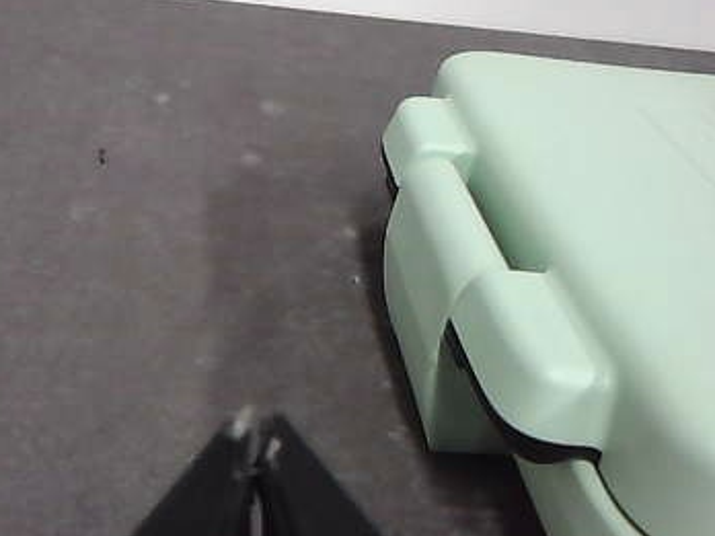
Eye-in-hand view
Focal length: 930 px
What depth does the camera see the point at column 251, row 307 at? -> ~0.367 m
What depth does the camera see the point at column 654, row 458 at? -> ~0.221 m
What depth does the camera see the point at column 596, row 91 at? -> ~0.386 m
